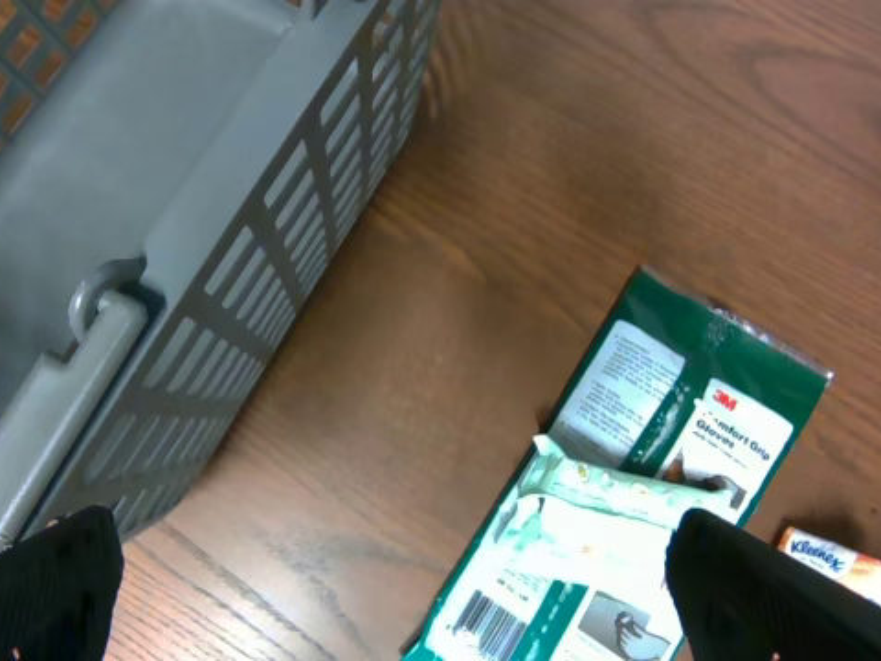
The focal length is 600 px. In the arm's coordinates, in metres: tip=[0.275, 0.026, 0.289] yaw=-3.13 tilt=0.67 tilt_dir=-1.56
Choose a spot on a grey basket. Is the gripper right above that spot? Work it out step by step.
Grey basket: at (39, 309)
Where the gripper would land: (384, 483)
Error right in the picture ≈ -0.231 m
Error up in the picture ≈ 0.110 m
Picture right, in the arm's axes = (cos(yaw), sin(yaw)) = (cos(-3.13), sin(-3.13)) = (-1.000, -0.012)
Picture up, in the arm's axes = (-sin(yaw), cos(yaw)) = (0.012, -1.000)
Move = error right · picture right + error up · picture up = -0.231 · (-1.000, -0.012) + 0.110 · (0.012, -1.000) = (0.232, -0.107) m
Goal = tip + move = (0.275, 0.026) + (0.232, -0.107) = (0.507, -0.081) m
Length of the move = √(0.232² + (-0.107)²) = 0.255 m
Lined up (within 0.02 m)? 0.255 ≥ 0.02, so no
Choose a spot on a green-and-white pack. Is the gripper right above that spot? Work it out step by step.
Green-and-white pack: at (691, 395)
Where the gripper would land: (384, 483)
Error right in the picture ≈ 0.197 m
Error up in the picture ≈ 0.056 m
Picture right, in the arm's axes = (cos(yaw), sin(yaw)) = (cos(-3.13), sin(-3.13)) = (-1.000, -0.012)
Picture up, in the arm's axes = (-sin(yaw), cos(yaw)) = (0.012, -1.000)
Move = error right · picture right + error up · picture up = 0.197 · (-1.000, -0.012) + 0.056 · (0.012, -1.000) = (-0.196, -0.058) m
Goal = tip + move = (0.275, 0.026) + (-0.196, -0.058) = (0.079, -0.032) m
Length of the move = √((-0.196)² + (-0.058)²) = 0.204 m
Lined up (within 0.02 m)? 0.204 ≥ 0.02, so no
